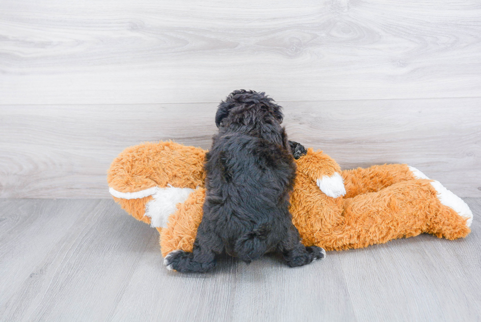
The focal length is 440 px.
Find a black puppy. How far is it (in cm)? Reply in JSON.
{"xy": [247, 188], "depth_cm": 71.3}
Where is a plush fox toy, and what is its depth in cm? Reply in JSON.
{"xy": [313, 198], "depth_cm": 79.3}
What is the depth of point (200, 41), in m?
0.89
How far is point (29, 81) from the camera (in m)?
0.95
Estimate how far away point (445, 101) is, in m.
0.91
